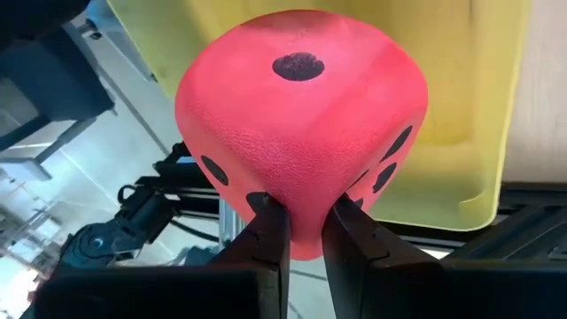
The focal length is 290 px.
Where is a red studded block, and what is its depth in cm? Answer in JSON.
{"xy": [302, 97], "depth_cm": 9.2}
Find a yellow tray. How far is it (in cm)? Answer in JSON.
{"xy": [459, 35], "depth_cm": 15.7}
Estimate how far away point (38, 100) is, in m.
1.138
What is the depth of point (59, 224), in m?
3.584
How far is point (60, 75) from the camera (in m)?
0.953
